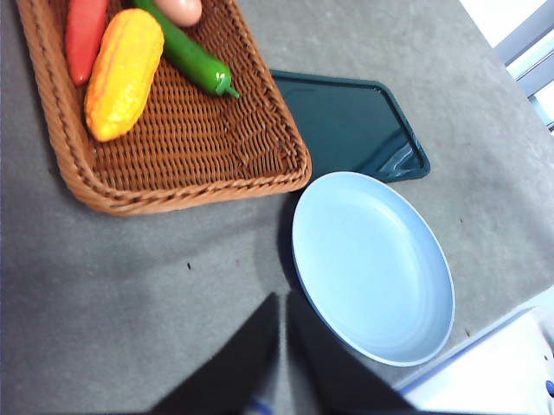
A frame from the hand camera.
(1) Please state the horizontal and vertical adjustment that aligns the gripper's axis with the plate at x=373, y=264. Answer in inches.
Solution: Right: 3.7 in and down: 5.2 in
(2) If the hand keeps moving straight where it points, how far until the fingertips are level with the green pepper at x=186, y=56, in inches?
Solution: 11.7 in
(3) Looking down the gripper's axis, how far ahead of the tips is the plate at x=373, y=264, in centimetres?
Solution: 26.7 cm
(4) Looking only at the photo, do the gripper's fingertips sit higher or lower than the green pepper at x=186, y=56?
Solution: Lower
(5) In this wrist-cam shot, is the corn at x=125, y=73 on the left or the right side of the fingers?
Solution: Left
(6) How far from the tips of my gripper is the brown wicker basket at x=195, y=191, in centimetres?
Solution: 17.0 cm
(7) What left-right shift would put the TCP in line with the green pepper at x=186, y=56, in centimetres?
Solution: Left: 9.3 cm
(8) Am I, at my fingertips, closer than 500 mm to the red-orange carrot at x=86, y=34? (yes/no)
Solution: Yes
